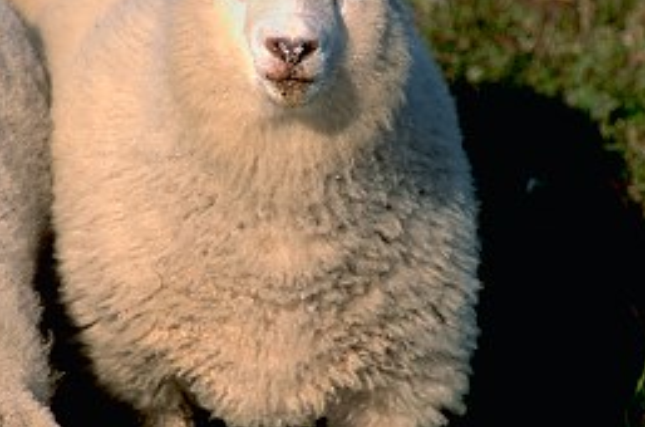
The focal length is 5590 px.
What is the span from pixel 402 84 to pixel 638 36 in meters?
4.76

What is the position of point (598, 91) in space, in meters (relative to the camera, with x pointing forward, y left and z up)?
(17.53, -0.87, 0.38)

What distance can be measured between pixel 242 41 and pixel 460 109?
454 cm

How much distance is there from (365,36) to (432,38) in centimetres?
482

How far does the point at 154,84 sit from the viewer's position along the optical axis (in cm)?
1370

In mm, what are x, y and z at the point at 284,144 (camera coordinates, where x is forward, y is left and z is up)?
(13123, 88, 162)

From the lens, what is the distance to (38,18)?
50.8ft

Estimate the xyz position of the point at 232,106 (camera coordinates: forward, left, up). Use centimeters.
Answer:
(1313, 21, 25)

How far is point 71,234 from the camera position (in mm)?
13881

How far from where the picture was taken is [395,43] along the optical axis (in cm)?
1325

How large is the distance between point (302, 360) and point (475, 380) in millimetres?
2683

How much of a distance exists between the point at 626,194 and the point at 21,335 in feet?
15.1

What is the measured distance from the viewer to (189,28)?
43.7ft

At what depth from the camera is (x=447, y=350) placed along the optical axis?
1386cm

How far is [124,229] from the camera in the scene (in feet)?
44.8

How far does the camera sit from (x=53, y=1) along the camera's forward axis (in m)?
15.4

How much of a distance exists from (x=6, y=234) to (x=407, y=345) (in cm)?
105

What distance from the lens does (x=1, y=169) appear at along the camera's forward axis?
13.7 m
